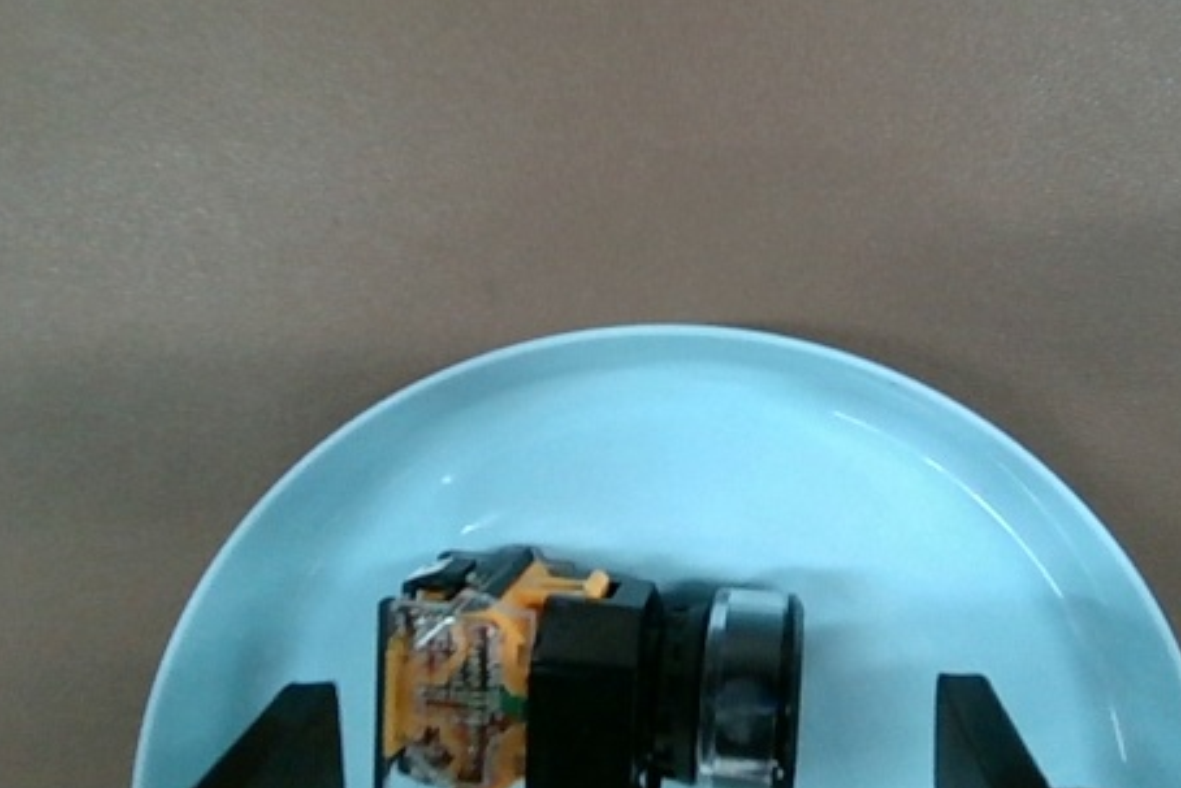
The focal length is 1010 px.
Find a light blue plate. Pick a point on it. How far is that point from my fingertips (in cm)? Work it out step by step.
Where the fingertips would meet: at (644, 699), depth ≈ 16.4 cm
Light blue plate: at (662, 451), depth ≈ 18.2 cm
Ahead = object depth − fingertip depth = 18.2 − 16.4 = 1.8 cm
Right of the fingertips ≈ 0.2 cm
Down from the fingertips ≈ -3.8 cm
Total distance = √(ahead² + right² + down²) = √(1.8² + 0.2² + (-3.8)²) = 4.2 cm
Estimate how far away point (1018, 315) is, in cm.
18.3
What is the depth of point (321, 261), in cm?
18.5
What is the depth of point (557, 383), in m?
0.178
